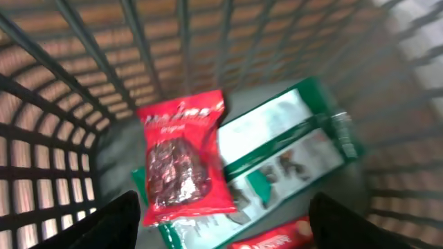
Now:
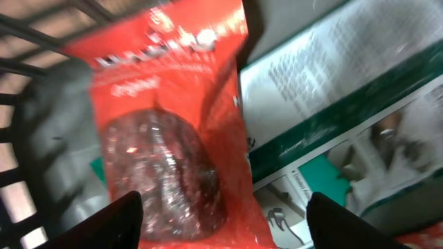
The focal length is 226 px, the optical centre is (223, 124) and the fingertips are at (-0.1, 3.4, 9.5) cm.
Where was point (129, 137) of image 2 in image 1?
[165, 151]
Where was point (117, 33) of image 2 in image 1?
[163, 106]
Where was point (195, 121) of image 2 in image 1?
[198, 147]
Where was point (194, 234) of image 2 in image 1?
[194, 199]
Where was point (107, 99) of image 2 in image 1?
[155, 135]
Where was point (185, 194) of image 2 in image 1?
[193, 178]
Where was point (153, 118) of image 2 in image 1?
[181, 142]
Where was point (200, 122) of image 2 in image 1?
[200, 147]
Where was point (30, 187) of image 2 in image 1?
[93, 183]
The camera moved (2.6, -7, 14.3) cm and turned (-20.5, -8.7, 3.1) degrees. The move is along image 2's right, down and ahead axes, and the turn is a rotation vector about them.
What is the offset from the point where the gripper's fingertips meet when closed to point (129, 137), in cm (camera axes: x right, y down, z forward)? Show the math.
In image 1: (165, 151)
Lens distortion: small
With the camera's turn undone = (165, 151) rotated by (20.5, 8.7, -3.1) degrees = (199, 71)
Parallax in x = 199 - 129 = 70 px
Pixels from centre = 199 - 223 = -24 px
Depth = (focal length · move right - pixels from centre · move ahead) / parallax = (226 · 2.6 - (-24) · 14.3) / 70 = (587.6 - (-343.2)) / 70 = 930.8 / 70 = 13.3 cm
Right of the camera = (x - centre x) · depth / focal length = (129 - 223) · 13.3 / 226 = -5.5 cm
Down from the camera = (y - centre y) · depth / focal length = (137 - 124) · 13.3 / 226 = 0.8 cm
From the fingertips = (right, down, depth) - fingertips = (-5.5, 0.8, 13.3) - (-0.1, 3.4, 9.5) = (-5.4, -2.6, 3.8) cm
Is that point where the fingertips would close? no
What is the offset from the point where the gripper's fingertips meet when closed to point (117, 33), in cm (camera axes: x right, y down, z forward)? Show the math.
In image 1: (163, 106)
Lens distortion: small
With the camera's turn undone = (163, 106) rotated by (20.5, 8.7, -3.1) degrees = (192, 23)
Parallax in x = 192 - 117 = 75 px
Pixels from centre = 192 - 223 = -31 px
Depth = (focal length · move right - pixels from centre · move ahead) / parallax = (226 · 2.6 - (-31) · 14.3) / 75 = (587.6 - (-443.3)) / 75 = 1030.9 / 75 = 13.7 cm
Right of the camera = (x - centre x) · depth / focal length = (117 - 223) · 13.7 / 226 = -6.4 cm
Down from the camera = (y - centre y) · depth / focal length = (33 - 124) · 13.7 / 226 = -5.5 cm
From the fingertips = (right, down, depth) - fingertips = (-6.4, -5.5, 13.7) - (-0.1, 3.4, 9.5) = (-6.3, -8.9, 4.2) cm
Is that point where the fingertips would close? no
